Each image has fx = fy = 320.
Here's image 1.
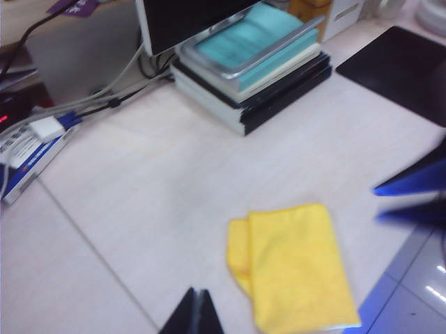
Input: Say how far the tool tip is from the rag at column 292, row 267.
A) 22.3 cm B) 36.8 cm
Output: B
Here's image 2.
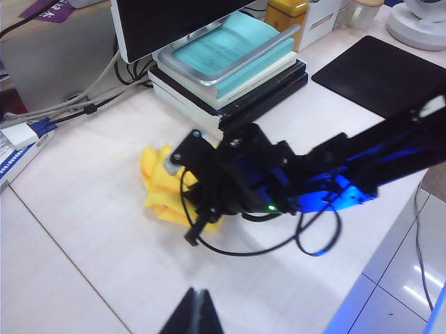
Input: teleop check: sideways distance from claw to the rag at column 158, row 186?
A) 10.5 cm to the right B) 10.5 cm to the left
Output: B
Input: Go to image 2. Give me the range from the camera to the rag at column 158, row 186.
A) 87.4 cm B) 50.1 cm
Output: B
